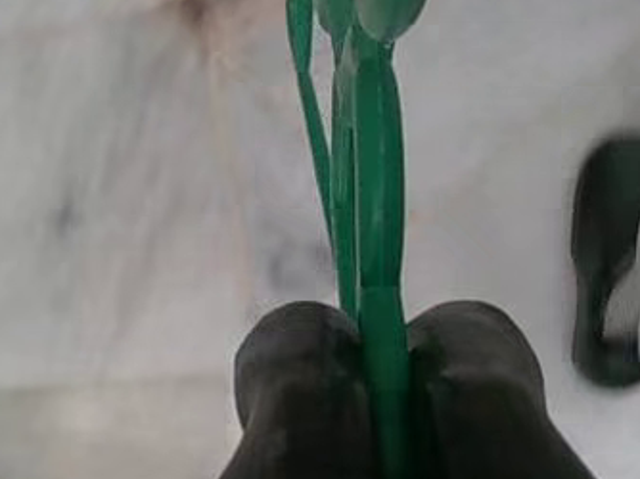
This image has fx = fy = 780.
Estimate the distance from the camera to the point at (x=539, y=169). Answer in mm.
~611 mm
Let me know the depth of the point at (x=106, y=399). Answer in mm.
~679 mm
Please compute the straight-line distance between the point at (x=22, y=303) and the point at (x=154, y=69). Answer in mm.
~239 mm
